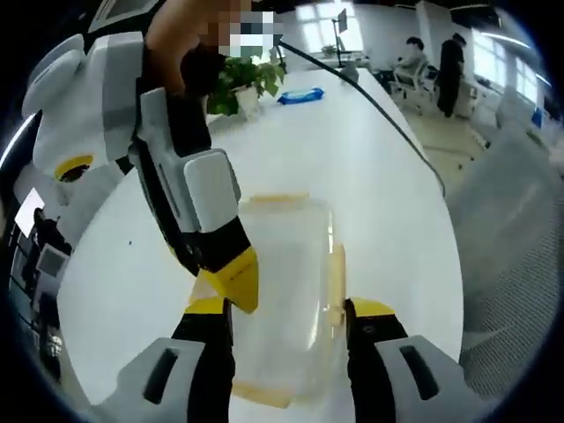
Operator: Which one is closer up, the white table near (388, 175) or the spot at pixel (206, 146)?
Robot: spot at pixel (206, 146)
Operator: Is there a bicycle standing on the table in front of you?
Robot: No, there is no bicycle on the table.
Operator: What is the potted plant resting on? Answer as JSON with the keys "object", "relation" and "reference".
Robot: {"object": "potted plant", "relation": "on", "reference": "white table"}
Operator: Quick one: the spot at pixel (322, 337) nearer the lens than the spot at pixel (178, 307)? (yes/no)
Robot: yes
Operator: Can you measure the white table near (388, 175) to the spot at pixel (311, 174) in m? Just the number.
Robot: 0.131
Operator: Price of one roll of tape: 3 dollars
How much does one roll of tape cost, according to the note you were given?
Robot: One roll of tape costs 3 dollars.
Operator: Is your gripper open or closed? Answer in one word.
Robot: Open
